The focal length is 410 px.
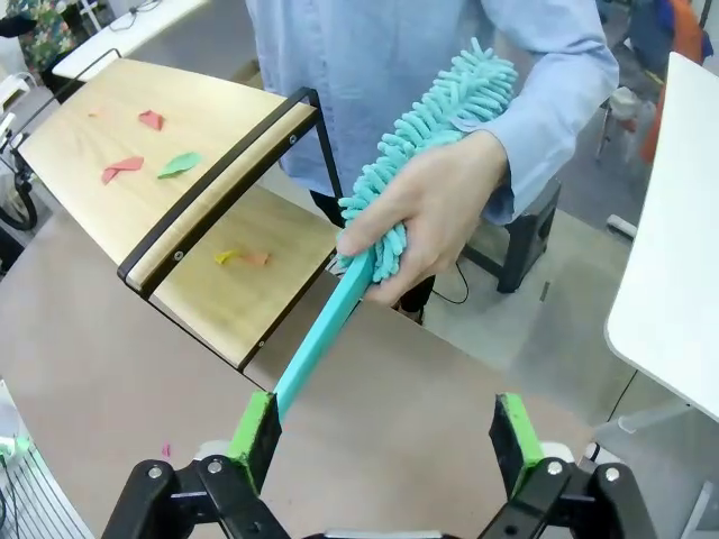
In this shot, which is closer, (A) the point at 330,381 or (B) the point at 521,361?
(A) the point at 330,381

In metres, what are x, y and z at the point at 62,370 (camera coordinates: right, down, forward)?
(-0.561, 0.175, 0.611)

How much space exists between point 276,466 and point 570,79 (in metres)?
0.575

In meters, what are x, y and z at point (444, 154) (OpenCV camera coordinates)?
(0.060, -0.086, 0.268)

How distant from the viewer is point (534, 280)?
4.818 feet

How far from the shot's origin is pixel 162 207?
28.3cm

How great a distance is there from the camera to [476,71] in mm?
331

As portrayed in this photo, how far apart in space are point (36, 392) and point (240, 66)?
7.551 ft

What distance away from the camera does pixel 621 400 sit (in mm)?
1197

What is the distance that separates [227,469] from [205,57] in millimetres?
2450

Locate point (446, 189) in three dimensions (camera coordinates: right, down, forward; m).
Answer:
(0.061, -0.061, 0.268)

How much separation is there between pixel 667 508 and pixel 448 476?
4.066 ft

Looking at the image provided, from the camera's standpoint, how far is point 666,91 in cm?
78.9

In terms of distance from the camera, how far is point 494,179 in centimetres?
28.8

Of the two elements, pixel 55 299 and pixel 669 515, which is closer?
pixel 55 299

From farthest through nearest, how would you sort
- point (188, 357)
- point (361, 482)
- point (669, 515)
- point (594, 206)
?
point (594, 206) → point (669, 515) → point (188, 357) → point (361, 482)

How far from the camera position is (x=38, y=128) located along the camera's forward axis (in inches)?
15.79

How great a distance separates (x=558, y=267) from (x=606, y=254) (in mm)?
246

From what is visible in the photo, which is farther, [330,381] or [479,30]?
[330,381]

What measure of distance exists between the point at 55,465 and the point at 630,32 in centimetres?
236.6

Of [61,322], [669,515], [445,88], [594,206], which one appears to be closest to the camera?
[445,88]

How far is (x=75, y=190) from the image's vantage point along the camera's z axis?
1.031 ft

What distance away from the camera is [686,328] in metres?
0.521
